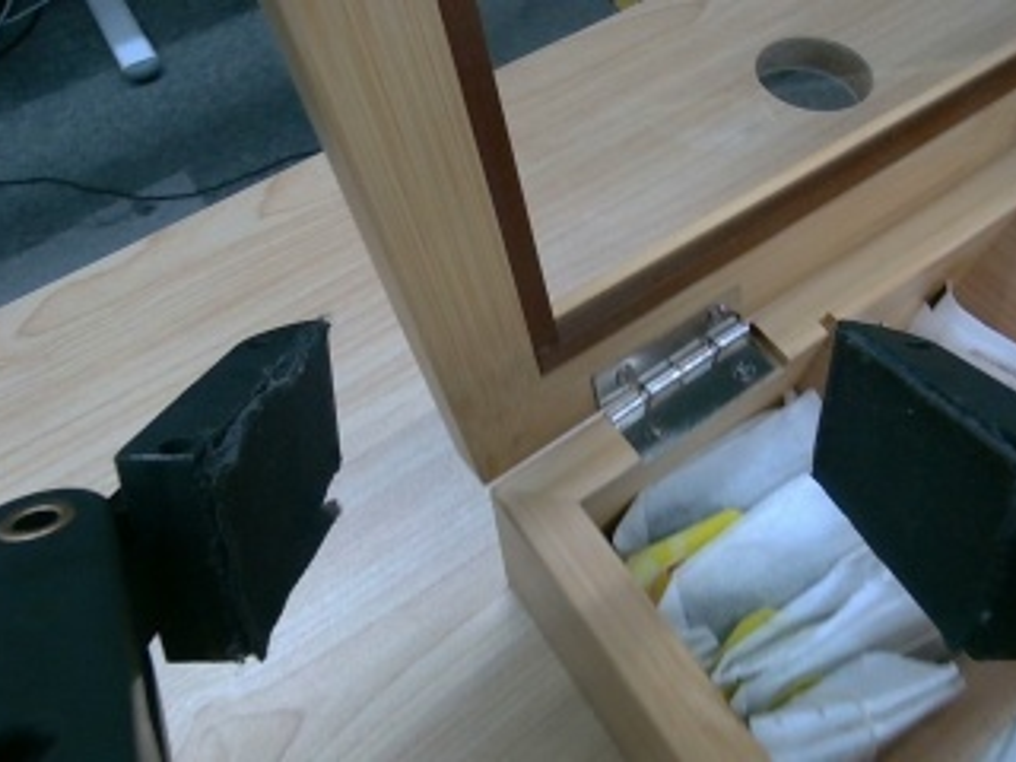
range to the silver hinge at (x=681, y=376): 14.2 cm
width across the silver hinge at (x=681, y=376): 1.8 cm
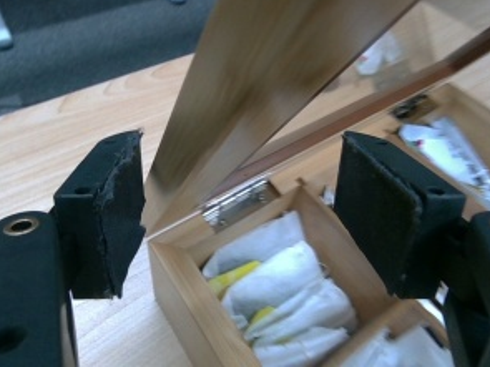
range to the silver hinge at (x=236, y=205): 17.3 cm
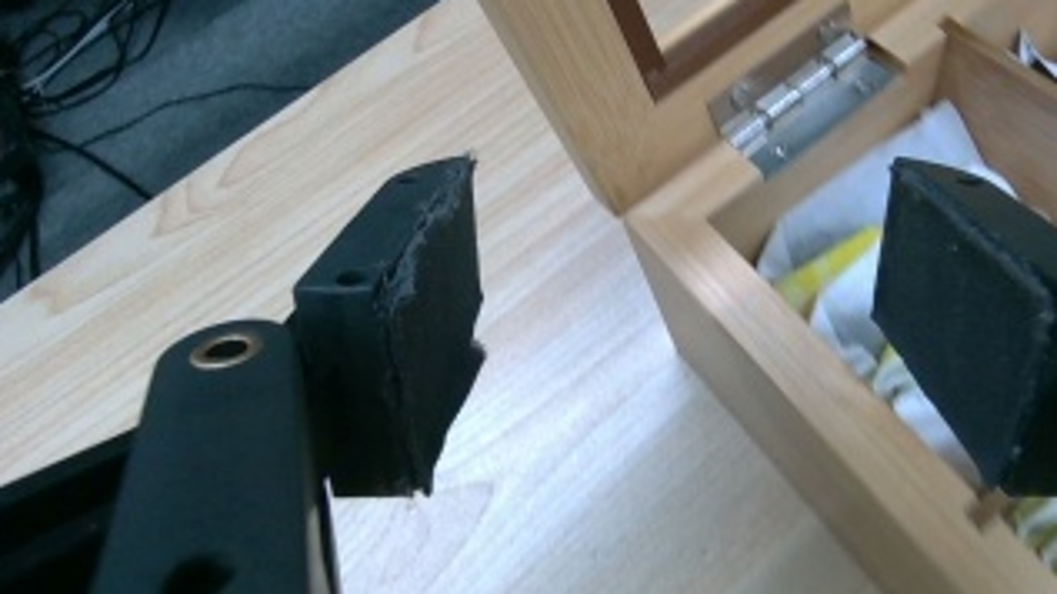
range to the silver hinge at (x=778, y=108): 15.1 cm
